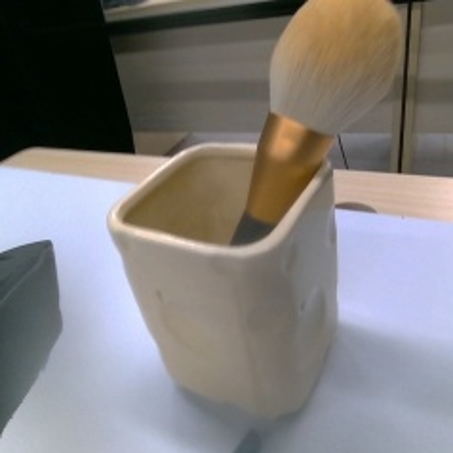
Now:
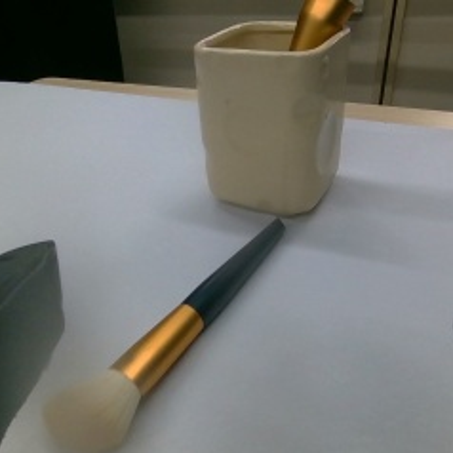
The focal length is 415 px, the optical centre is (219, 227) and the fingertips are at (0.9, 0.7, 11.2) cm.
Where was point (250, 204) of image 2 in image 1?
[217, 401]
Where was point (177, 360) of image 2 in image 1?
out of view
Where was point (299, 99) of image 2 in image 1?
[254, 309]
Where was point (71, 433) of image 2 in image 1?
out of view
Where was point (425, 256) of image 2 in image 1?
out of view
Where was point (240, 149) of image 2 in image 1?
[190, 346]
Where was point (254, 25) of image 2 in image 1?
[204, 149]
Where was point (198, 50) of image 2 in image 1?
[113, 226]
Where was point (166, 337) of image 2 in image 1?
out of view
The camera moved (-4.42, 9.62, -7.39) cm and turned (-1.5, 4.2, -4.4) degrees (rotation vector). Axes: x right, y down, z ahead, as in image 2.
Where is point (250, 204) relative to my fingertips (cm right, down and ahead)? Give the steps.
Match in image 1: (217, 401)
Lens distortion: small
With the camera's turn undone = (217, 401) rotated by (1.5, -4.2, 4.4) degrees = (174, 387)
Disparity in y = 387 - 204 = 183 px
Pixels from centre = 387 - 227 = 160 px
Depth = (focal length * move down - pixels from centre * move ahead) / disparity = (415 * 9.62 - 160 * (-7.39)) / 183 = (3992.3 - (-1182.4)) / 183 = 5174.7 / 183 = 28.3 cm
Right of the camera = (x - centre x) * depth / focal length = (250 - 219) * 28.3 / 415 = 2.1 cm
Down from the camera = (y - centre y) * depth / focal length = (204 - 227) * 28.3 / 415 = -1.6 cm
From the fingertips = (right, down, depth) - fingertips = (2.1, -1.6, 28.3) - (0.9, 0.7, 11.2) = (1.2, -2.3, 17.1) cm
Between the fingers? no
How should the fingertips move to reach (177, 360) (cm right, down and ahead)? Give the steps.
Match in image 1: out of view, so can't triangulate
Depth by eye ≈ 19.3 cm
Right of the camera = (x - centre x) * depth / focal length = (177 - 219) * 19.3 / 415 = -2.0 cm
Down from the camera = (y - centre y) * depth / focal length = (360 - 227) * 19.3 / 415 = 6.2 cm
From the fingertips = (right, down, depth) - fingertips = (-2.0, 6.2, 19.3) - (0.9, 0.7, 11.2) = (-2.9, 5.5, 8.1) cm
Between the fingers? no
